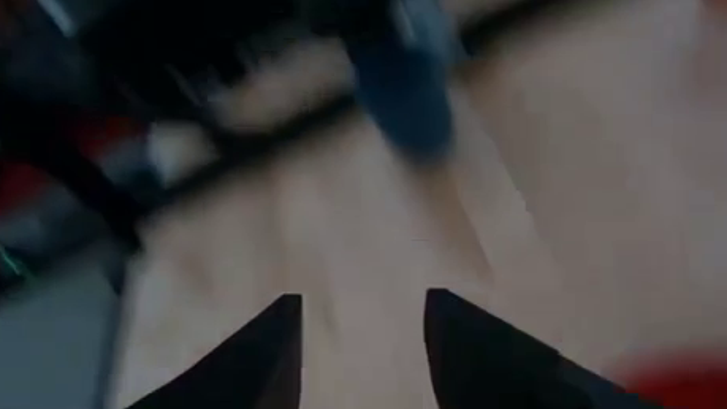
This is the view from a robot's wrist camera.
distance from camera to the spot at pixel <607, 110>? I need it in mm. Digits only. -> 542
distance from camera to the spot at pixel <715, 126>? I need it in mm. Digits only. -> 475
distance from camera to the spot at pixel <620, 159>? I need it in mm. Digits only. -> 491
distance from camera to the spot at pixel <523, 164>? I need it in mm. Digits only. -> 535
distance from camera to the spot at pixel <521, 211>? I need it in mm. Digits only. -> 492
distance from camera to the spot at pixel <629, 328>? I need it in mm. Digits only. -> 376
Estimate the camera's range to the spot at pixel <509, 378>. I need it in mm. Digits only. -> 70
What distance separates the spot at pixel <523, 164> from the spot at pixel <509, 378>? I need it in mm. Digits only. -> 489
